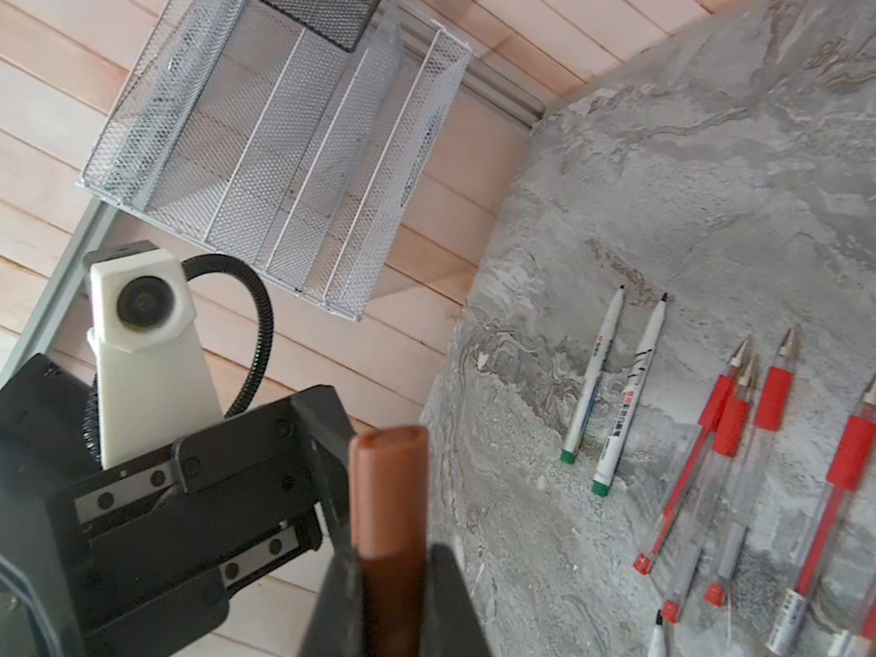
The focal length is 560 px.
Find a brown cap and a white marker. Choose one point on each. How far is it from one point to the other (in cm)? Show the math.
Brown cap: pixel (389, 453), depth ≈ 8.1 cm
White marker: pixel (614, 309), depth ≈ 43.0 cm
Offset in the image plane ≈ 17.4 cm
Depth offset = 43.0 - 8.1 = 34.9 cm
Distance = √(offset in the image plane² + depth offset²) = √(17.4² + 34.9²) = 39.0 cm
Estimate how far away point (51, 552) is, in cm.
16.5
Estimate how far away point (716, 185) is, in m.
0.395
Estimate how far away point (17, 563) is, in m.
0.164
